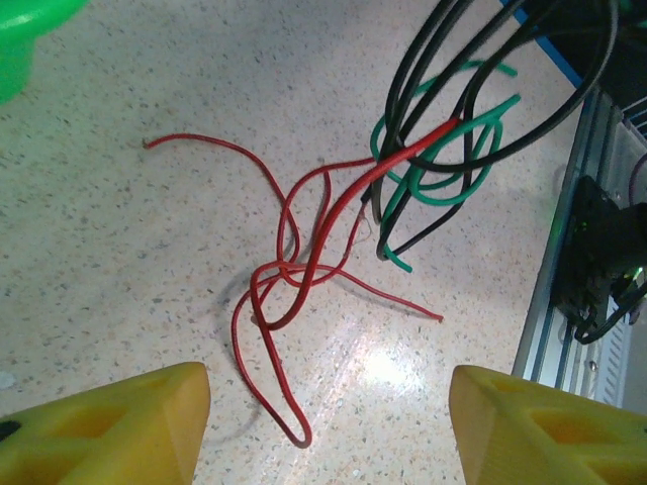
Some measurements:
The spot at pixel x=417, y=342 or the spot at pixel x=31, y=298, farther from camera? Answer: the spot at pixel x=417, y=342
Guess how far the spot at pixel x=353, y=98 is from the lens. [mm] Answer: 337mm
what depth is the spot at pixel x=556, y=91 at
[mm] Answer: 525mm
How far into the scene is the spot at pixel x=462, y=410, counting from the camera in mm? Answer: 87mm
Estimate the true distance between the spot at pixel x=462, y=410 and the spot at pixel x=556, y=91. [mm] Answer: 575mm
